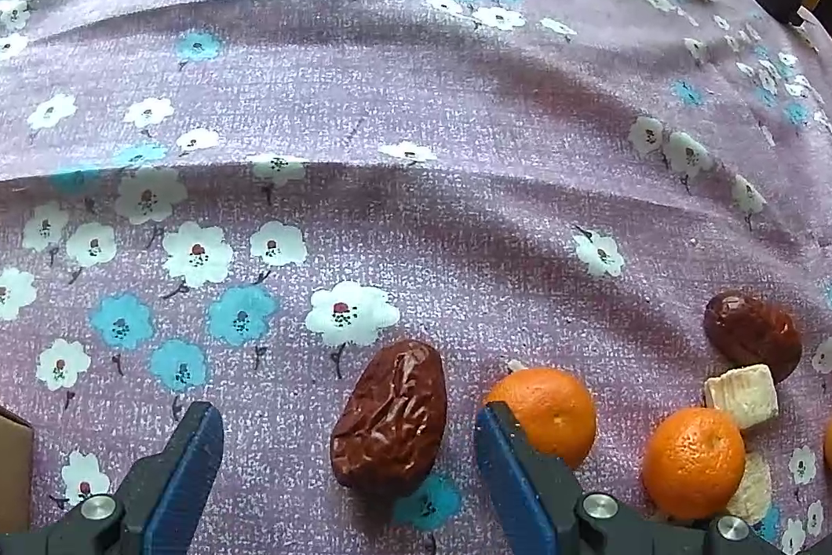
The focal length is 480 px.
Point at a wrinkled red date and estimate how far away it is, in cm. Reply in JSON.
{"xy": [388, 432], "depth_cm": 11.5}
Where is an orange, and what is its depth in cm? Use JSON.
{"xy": [553, 407], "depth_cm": 11.9}
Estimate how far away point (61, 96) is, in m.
0.192
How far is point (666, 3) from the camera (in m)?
0.264
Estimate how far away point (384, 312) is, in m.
0.152
